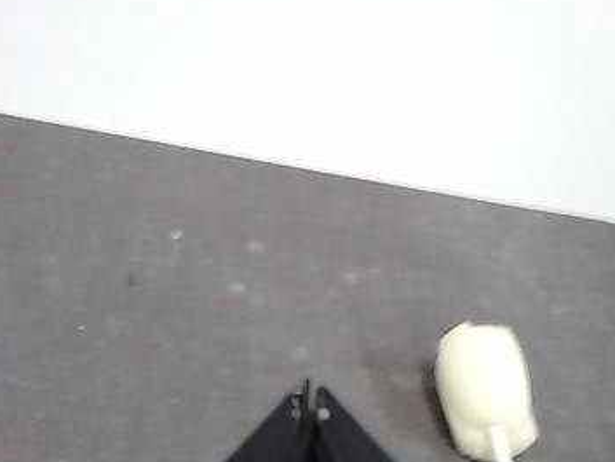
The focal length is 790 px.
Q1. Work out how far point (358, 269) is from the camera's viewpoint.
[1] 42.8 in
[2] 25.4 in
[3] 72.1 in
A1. [2] 25.4 in

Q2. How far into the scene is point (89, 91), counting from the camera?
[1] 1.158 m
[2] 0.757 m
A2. [2] 0.757 m

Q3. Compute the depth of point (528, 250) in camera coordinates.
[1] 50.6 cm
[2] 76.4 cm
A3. [2] 76.4 cm

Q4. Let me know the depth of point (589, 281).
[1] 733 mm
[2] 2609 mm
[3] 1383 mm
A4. [1] 733 mm

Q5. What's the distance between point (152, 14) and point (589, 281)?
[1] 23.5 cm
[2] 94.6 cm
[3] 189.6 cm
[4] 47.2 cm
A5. [4] 47.2 cm

